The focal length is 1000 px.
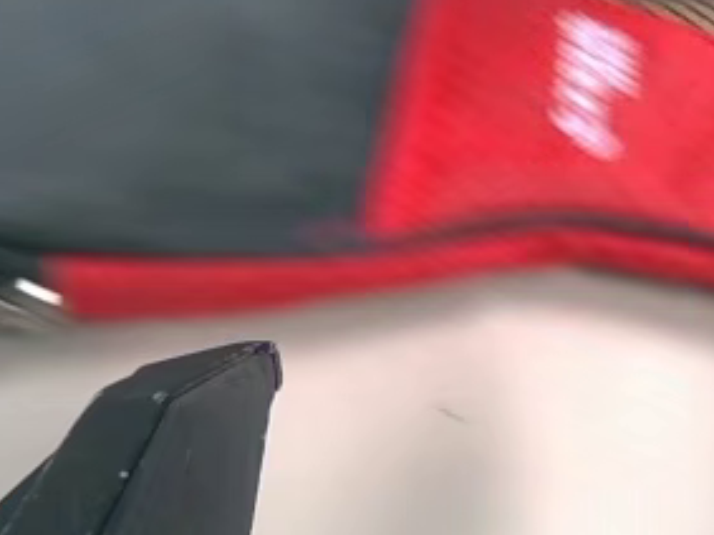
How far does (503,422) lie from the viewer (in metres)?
0.175

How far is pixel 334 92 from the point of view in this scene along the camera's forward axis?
20.9 cm

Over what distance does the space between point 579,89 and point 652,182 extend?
25 mm

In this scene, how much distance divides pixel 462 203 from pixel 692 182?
4.5 centimetres

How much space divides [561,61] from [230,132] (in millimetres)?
67

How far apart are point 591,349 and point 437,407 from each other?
32mm

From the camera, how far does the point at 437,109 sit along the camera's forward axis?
19.4 centimetres

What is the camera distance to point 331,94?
0.209 metres

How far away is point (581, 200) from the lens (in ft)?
0.597

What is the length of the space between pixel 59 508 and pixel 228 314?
115 millimetres

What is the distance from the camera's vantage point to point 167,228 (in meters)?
0.186

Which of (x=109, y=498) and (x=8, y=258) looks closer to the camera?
(x=109, y=498)

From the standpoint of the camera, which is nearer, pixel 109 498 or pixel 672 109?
pixel 109 498

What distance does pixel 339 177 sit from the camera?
0.195 metres

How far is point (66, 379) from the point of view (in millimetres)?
177

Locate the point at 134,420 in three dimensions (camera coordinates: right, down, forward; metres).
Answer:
(-0.016, 0.011, 0.078)

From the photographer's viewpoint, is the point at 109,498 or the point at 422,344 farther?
the point at 422,344

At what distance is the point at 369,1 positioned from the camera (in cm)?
22.5

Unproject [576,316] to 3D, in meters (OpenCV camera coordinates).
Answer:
(0.042, 0.009, 0.189)

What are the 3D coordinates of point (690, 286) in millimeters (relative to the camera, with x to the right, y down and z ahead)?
(67, 4, 193)
